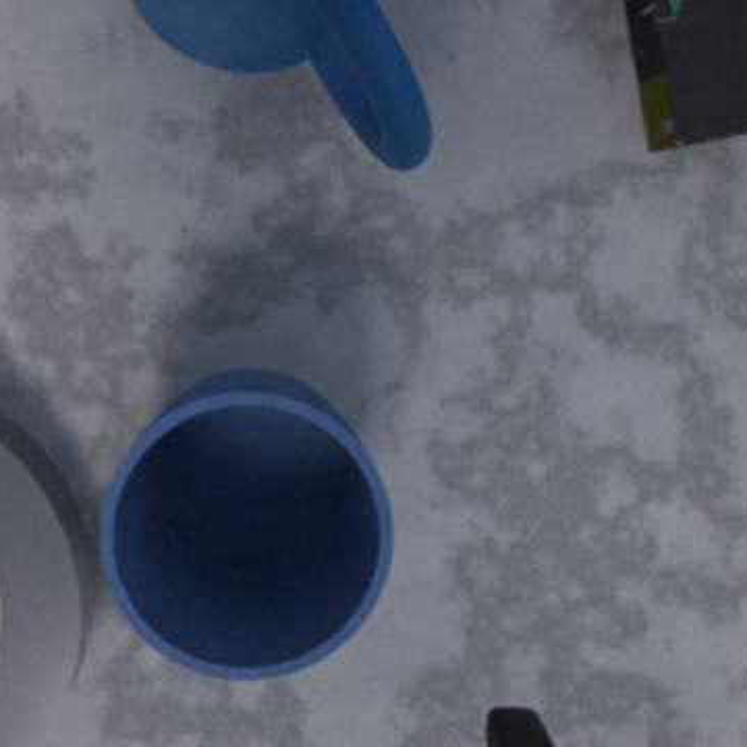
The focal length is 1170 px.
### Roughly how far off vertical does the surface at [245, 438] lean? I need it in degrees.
approximately 90°

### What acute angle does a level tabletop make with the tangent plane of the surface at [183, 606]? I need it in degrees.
approximately 89°

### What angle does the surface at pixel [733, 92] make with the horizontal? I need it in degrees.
approximately 0°

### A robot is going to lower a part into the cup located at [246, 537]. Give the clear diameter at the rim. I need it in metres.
approximately 0.052 m

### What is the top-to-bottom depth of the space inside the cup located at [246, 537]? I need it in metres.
approximately 0.068 m

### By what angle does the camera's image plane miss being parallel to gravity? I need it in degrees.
approximately 83°

